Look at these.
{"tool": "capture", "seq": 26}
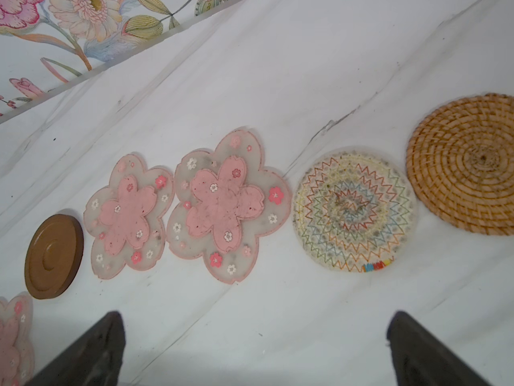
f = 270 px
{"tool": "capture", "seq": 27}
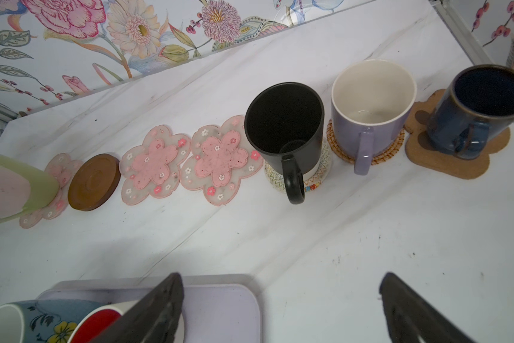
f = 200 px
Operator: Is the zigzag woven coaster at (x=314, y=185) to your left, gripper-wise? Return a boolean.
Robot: false
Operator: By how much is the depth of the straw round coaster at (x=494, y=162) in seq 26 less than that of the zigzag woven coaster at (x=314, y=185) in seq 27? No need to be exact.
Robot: 0.08 meters
